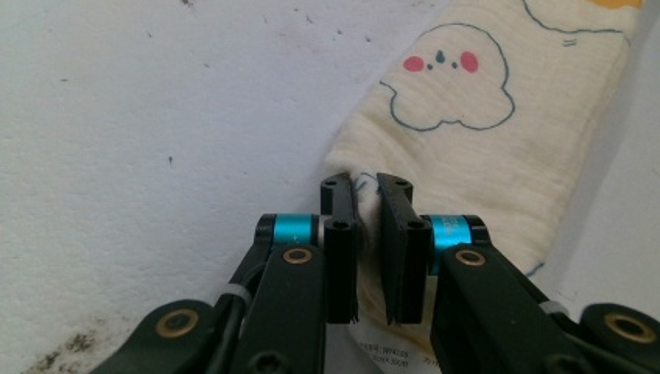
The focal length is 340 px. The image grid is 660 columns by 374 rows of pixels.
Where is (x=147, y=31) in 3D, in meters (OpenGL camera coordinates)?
(-0.083, 0.070, -0.151)

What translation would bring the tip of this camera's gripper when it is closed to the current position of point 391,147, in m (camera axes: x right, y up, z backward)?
(0.012, 0.021, -0.003)

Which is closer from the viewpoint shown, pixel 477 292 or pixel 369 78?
pixel 477 292

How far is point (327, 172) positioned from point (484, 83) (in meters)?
0.080

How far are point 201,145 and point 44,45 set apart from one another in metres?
0.086

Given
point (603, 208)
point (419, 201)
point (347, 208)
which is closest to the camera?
point (347, 208)

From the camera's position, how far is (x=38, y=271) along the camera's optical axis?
0.332 ft

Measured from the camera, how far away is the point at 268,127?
133 mm

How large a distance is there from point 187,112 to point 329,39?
74 mm

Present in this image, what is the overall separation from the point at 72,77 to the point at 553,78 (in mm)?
205

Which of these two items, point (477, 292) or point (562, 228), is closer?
point (477, 292)

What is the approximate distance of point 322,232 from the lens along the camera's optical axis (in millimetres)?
80

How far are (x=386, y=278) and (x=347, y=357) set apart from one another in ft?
0.077

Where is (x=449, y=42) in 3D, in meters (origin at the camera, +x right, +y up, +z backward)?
(0.051, 0.062, -0.144)

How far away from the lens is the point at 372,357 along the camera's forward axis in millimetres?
84

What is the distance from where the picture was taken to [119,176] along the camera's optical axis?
4.64 inches

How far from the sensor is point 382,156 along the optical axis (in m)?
0.112

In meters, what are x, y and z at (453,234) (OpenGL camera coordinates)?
(0.029, -0.011, -0.078)

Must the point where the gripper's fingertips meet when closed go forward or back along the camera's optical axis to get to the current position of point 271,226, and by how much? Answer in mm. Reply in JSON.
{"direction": "back", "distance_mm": 32}

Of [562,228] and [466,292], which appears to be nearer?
[466,292]

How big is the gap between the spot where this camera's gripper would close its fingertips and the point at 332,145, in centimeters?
2.7

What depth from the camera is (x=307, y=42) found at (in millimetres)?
157

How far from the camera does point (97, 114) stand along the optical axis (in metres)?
0.129

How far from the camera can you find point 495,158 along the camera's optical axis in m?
0.122

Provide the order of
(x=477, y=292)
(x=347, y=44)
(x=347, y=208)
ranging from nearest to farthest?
(x=477, y=292) < (x=347, y=208) < (x=347, y=44)

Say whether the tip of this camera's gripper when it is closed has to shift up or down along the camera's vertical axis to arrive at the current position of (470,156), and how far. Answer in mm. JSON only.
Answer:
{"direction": "up", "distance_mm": 18}

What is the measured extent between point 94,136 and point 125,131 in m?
0.011
